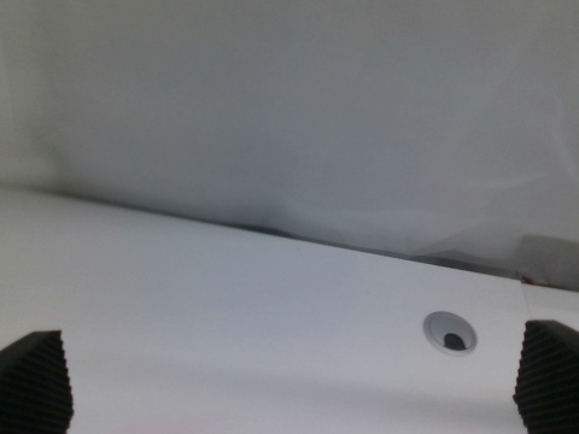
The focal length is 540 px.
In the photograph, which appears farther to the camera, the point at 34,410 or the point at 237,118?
the point at 237,118

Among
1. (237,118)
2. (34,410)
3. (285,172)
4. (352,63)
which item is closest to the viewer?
(34,410)

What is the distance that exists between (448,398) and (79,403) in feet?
1.102

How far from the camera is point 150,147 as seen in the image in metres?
0.615

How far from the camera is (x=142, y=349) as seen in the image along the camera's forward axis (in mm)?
516

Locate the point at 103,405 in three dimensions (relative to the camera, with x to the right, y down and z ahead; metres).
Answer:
(-0.160, 0.162, 0.469)

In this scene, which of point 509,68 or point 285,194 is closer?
point 509,68

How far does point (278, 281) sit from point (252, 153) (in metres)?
0.146

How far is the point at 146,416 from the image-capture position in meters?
0.468

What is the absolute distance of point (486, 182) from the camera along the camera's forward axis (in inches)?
24.87

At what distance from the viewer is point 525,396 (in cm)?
11.9

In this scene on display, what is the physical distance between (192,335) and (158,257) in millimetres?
114

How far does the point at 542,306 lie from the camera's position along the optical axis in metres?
0.641

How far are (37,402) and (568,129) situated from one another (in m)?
0.599

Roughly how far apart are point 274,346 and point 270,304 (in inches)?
2.12

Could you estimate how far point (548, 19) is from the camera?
501 millimetres

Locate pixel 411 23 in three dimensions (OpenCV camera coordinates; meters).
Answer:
(0.112, -0.178, 0.505)

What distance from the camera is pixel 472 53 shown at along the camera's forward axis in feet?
1.720

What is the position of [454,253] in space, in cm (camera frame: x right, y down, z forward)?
(21.1, 4.7, 70.5)

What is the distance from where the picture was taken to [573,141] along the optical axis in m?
0.593

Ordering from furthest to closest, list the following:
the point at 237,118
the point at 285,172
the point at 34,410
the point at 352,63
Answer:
the point at 285,172 > the point at 237,118 > the point at 352,63 > the point at 34,410

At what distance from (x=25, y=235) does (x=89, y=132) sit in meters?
0.135
